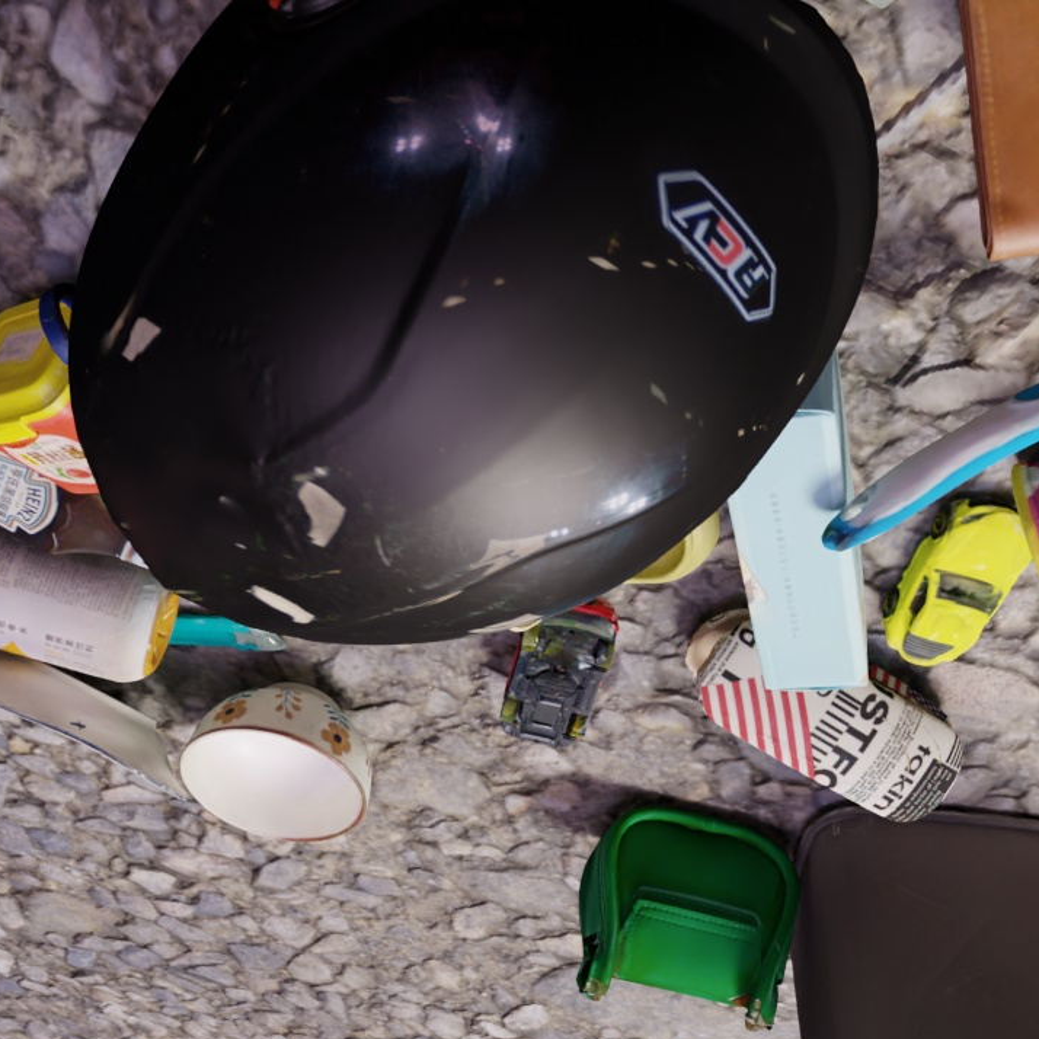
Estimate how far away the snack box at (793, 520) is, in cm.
60.6
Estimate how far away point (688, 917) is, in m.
0.79
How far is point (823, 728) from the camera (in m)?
0.69
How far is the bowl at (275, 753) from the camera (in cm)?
81.0
